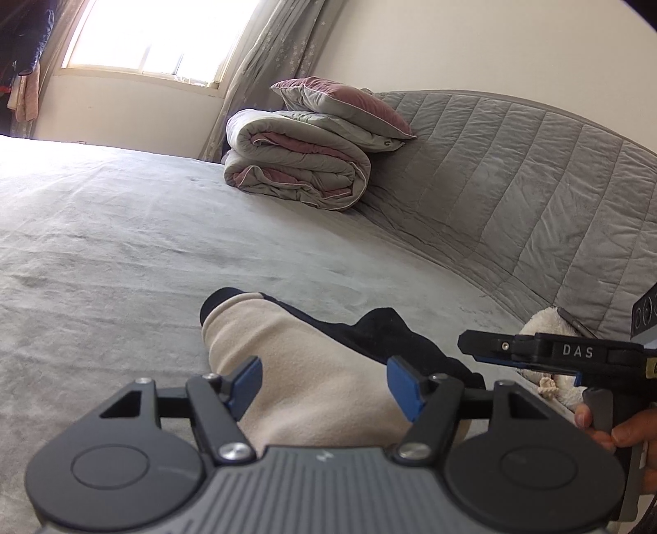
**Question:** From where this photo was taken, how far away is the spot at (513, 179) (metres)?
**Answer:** ~0.733 metres

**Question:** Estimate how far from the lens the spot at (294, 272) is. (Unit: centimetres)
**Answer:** ~46.6 centimetres

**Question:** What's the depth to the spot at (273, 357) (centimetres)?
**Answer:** ~19.7 centimetres

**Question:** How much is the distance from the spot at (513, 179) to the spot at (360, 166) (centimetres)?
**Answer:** ~54.9 centimetres

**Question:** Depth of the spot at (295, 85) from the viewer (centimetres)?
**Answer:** ~112.5 centimetres

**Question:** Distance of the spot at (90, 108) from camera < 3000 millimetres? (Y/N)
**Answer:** Y

